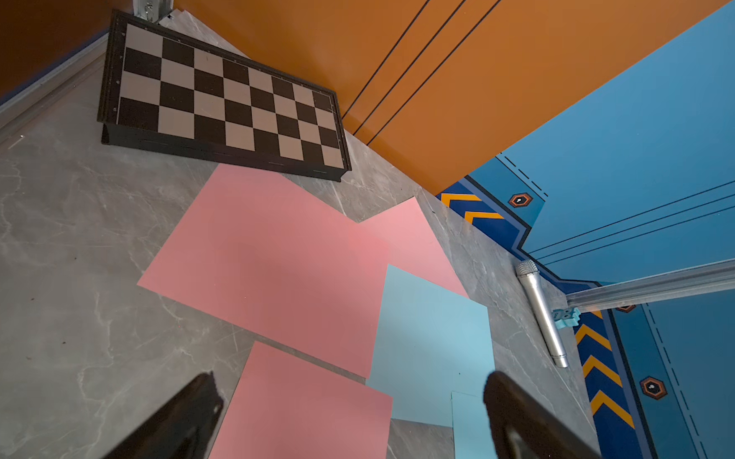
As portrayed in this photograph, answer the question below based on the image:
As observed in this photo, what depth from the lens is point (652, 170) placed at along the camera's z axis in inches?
21.22

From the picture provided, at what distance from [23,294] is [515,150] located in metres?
0.686

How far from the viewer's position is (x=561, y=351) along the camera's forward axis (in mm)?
670

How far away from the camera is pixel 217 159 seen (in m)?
0.362

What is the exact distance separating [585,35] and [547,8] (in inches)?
2.62

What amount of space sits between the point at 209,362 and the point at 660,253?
3.127 feet

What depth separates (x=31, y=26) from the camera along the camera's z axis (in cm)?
26.3

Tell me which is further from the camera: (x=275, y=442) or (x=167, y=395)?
(x=275, y=442)

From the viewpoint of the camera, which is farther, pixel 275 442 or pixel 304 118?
pixel 304 118

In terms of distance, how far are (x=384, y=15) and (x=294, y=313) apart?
0.412 metres

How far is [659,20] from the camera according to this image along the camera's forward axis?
374mm

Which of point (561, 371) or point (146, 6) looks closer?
point (146, 6)

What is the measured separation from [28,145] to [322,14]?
38.4 centimetres

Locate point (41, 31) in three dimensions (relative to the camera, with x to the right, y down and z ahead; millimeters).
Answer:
(-340, -193, 272)

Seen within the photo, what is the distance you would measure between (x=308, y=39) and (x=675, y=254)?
91.6cm

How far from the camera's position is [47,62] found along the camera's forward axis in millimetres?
283

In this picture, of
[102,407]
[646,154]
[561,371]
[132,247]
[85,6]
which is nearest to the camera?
[102,407]

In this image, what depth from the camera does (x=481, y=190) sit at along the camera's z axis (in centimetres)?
63.8

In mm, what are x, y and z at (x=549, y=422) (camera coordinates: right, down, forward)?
(46, 47, 75)

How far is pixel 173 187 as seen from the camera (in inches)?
12.74

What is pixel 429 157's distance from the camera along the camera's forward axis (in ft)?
1.949

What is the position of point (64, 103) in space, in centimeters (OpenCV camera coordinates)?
(-33.0, -12.8, 28.6)

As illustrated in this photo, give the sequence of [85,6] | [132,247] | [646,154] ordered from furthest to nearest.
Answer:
[646,154] → [85,6] → [132,247]
